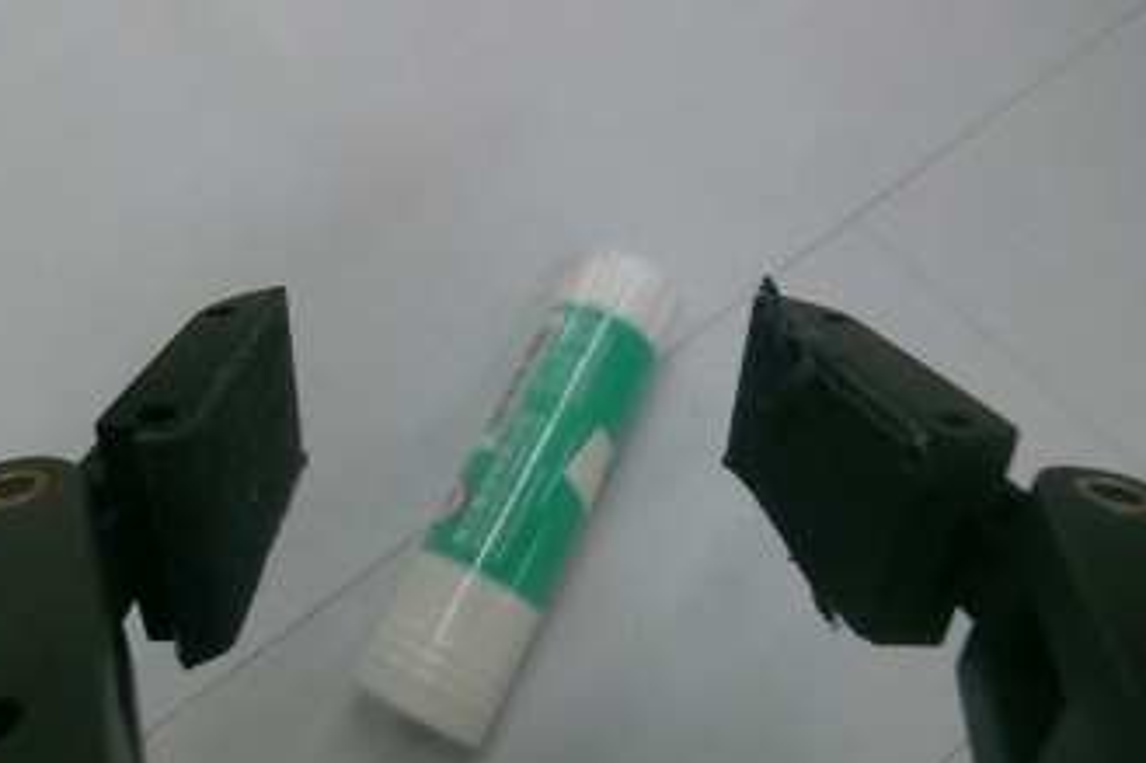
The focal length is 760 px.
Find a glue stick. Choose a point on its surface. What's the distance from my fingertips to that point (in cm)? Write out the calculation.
Where the fingertips would meet: at (500, 385), depth ~ 10.8 cm
Glue stick: at (458, 625), depth ~ 12.7 cm
Ahead = object depth - fingertip depth = 12.7 - 10.8 = 1.9 cm
Right of the fingertips ~ -0.6 cm
Down from the fingertips ~ 3.9 cm
Distance = sqrt(ahead**2 + right**2 + down**2) = sqrt(1.9**2 + (-0.6)**2 + 3.9**2) = 4.4 cm
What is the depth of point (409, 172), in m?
0.19
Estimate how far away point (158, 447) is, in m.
0.07
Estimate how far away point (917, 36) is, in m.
0.20
